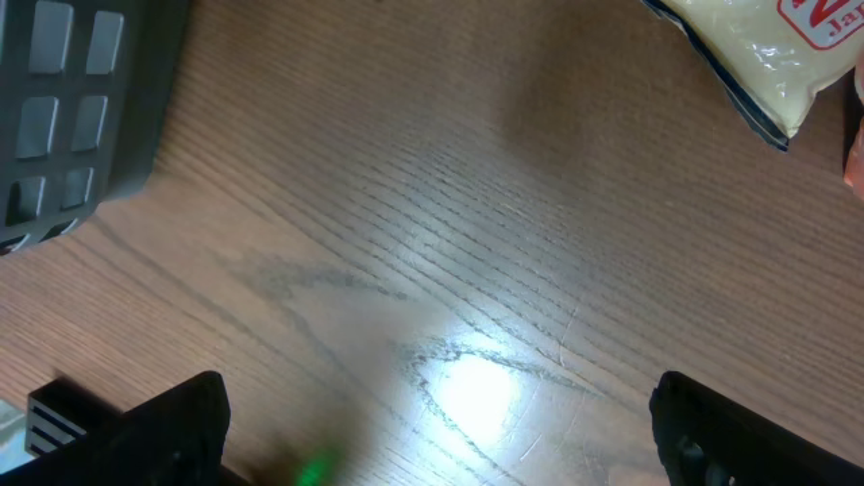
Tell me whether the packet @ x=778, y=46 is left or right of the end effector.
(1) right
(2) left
(1) right

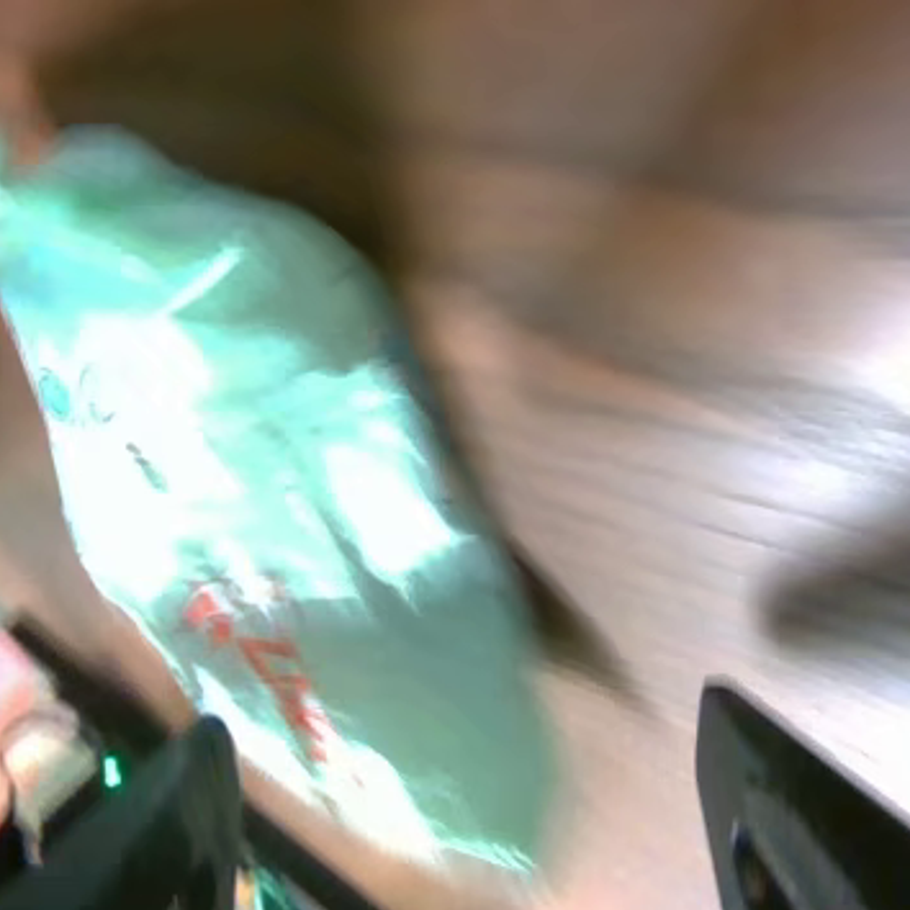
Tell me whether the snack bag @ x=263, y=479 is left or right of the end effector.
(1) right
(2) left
(2) left

